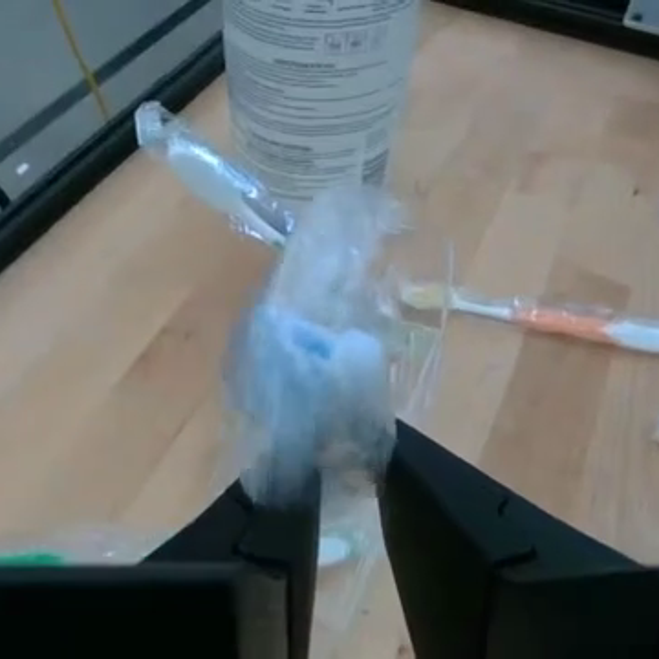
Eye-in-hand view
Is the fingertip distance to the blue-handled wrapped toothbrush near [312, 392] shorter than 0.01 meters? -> no
